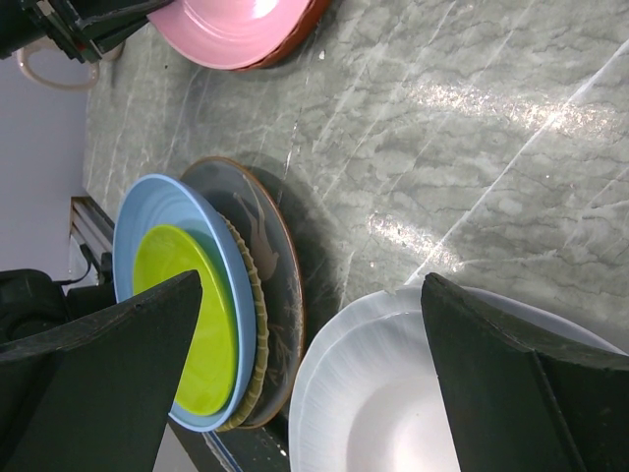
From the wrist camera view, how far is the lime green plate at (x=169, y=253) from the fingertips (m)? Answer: 0.196 m.
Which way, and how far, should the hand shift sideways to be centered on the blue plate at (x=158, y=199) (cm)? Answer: 12.9 cm left.
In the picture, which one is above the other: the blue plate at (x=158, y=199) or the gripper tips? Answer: The blue plate at (x=158, y=199).
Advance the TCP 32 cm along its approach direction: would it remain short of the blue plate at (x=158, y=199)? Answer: No.
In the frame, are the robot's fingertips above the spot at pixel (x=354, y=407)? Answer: Yes.
